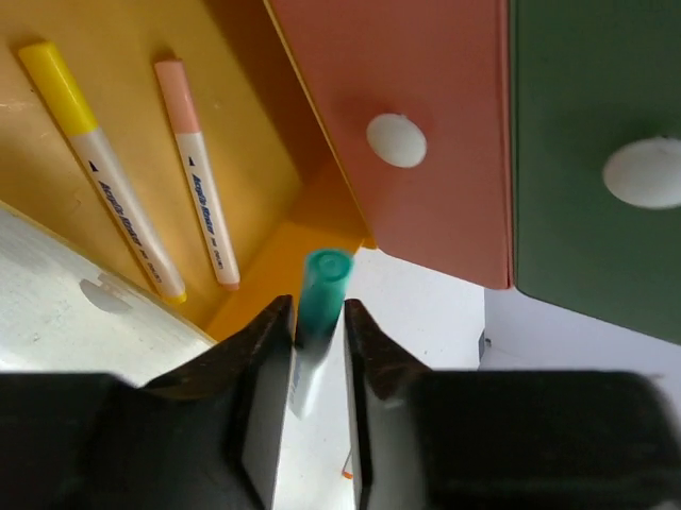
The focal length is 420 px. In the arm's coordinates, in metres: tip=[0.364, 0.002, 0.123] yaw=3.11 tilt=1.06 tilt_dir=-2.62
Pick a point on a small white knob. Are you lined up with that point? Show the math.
Small white knob: pixel (396, 138)
Where the gripper would land if lowered straight down: (160, 252)
Error right in the image ≈ 0.024 m
Error up in the image ≈ 0.056 m
Image right, in the arm's axes = (cos(yaw), sin(yaw)) = (cos(3.11), sin(3.11)) = (-1.000, 0.032)
Image up, in the arm's axes = (-sin(yaw), cos(yaw)) = (-0.032, -1.000)
Move = error right × image right + error up × image up = 0.024 × (-1.000, 0.032) + 0.056 × (-0.032, -1.000) = (-0.026, -0.055) m
Goal = tip + move = (0.364, 0.002) + (-0.026, -0.055) = (0.338, -0.053) m
Length of the move = √((-0.026)² + (-0.055)²) = 0.061 m
Lined up (within 0.02 m)? 0.061 ≥ 0.02, so no
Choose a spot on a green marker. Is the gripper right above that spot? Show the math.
Green marker: pixel (327, 266)
Where the gripper would land if lowered straight down: (160, 252)
Error right in the image ≈ -0.018 m (as if seen from straight overhead; perspective puts the point's pixel right of the landing spot)
Error up in the image ≈ 0.026 m (as if seen from straight overhead; perspective puts the point's pixel below the landing spot)
Image right, in the arm's axes = (cos(yaw), sin(yaw)) = (cos(3.11), sin(3.11)) = (-1.000, 0.032)
Image up, in the arm's axes = (-sin(yaw), cos(yaw)) = (-0.032, -1.000)
Move = error right × image right + error up × image up = -0.018 × (-1.000, 0.032) + 0.026 × (-0.032, -1.000) = (0.017, -0.027) m
Goal = tip + move = (0.364, 0.002) + (0.017, -0.027) = (0.381, -0.025) m
Length of the move = √(0.017² + (-0.027)²) = 0.032 m
Lined up (within 0.02 m)? 0.032 ≥ 0.02, so no
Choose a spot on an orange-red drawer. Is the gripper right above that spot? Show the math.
Orange-red drawer: pixel (421, 61)
Where the gripper would land if lowered straight down: (160, 252)
Error right in the image ≈ 0.014 m
Error up in the image ≈ 0.079 m
Image right, in the arm's axes = (cos(yaw), sin(yaw)) = (cos(3.11), sin(3.11)) = (-1.000, 0.032)
Image up, in the arm's axes = (-sin(yaw), cos(yaw)) = (-0.032, -1.000)
Move = error right × image right + error up × image up = 0.014 × (-1.000, 0.032) + 0.079 × (-0.032, -1.000) = (-0.017, -0.079) m
Goal = tip + move = (0.364, 0.002) + (-0.017, -0.079) = (0.347, -0.077) m
Length of the move = √((-0.017)² + (-0.079)²) = 0.081 m
Lined up (within 0.02 m)? 0.081 ≥ 0.02, so no
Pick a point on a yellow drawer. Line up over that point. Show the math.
Yellow drawer: pixel (287, 199)
Where the gripper would land if lowered straight down: (160, 252)
Error right in the image ≈ 0.094 m
Error up in the image ≈ 0.004 m
Image right, in the arm's axes = (cos(yaw), sin(yaw)) = (cos(3.11), sin(3.11)) = (-1.000, 0.032)
Image up, in the arm's axes = (-sin(yaw), cos(yaw)) = (-0.032, -1.000)
Move = error right × image right + error up × image up = 0.094 × (-1.000, 0.032) + 0.004 × (-0.032, -1.000) = (-0.094, -0.001) m
Goal = tip + move = (0.364, 0.002) + (-0.094, -0.001) = (0.270, 0.001) m
Length of the move = √((-0.094)² + (-0.001)²) = 0.094 m
Lined up already (within 0.02 m)? 0.094 ≥ 0.02, so no
